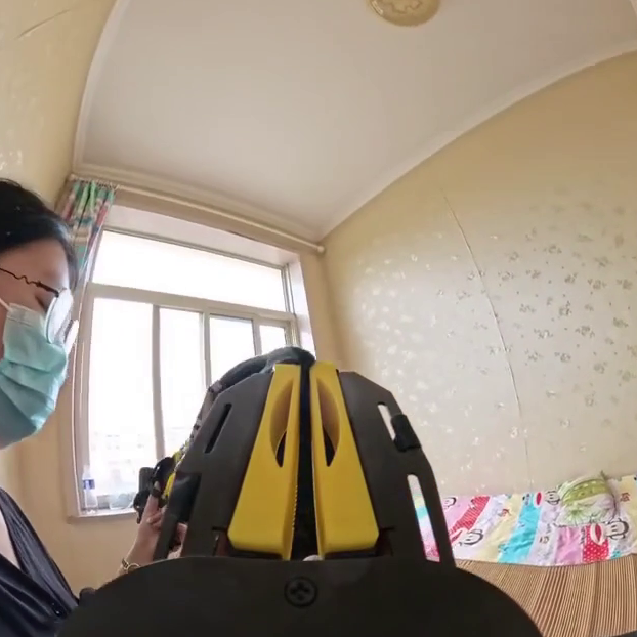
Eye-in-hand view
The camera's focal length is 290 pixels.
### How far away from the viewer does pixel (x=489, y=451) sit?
154.3 centimeters

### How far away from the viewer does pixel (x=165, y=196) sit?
207.5 centimeters

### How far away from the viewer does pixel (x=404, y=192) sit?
237.8 centimeters

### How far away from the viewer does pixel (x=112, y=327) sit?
169.4 centimeters

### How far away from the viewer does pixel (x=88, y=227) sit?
148.6 centimeters

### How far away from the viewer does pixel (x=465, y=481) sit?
159.7 centimeters

